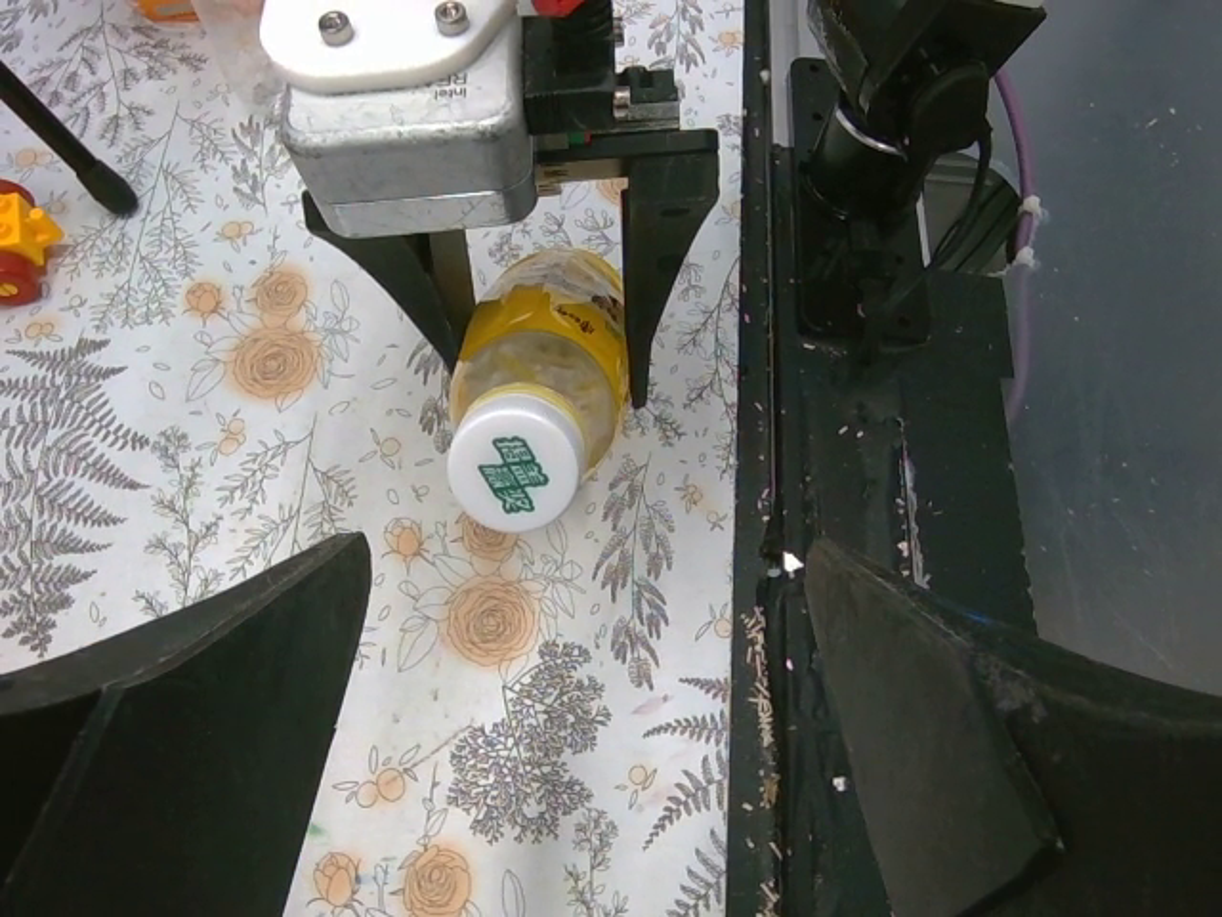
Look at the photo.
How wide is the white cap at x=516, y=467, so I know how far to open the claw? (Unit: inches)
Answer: 1.2 inches.
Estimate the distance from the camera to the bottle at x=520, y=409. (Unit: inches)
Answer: 6.3 inches.
